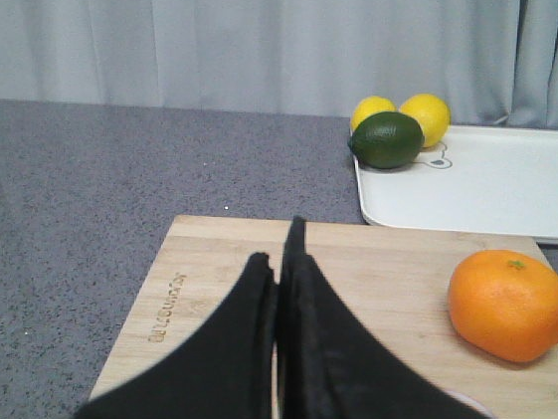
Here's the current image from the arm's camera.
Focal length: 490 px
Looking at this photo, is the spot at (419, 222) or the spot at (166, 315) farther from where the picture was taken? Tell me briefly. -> The spot at (419, 222) sits farther back.
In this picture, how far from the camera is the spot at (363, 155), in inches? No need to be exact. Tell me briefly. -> I'd say 22 inches.
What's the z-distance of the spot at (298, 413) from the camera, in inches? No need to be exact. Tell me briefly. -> That's 3 inches.
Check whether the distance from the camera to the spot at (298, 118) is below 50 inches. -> Yes.
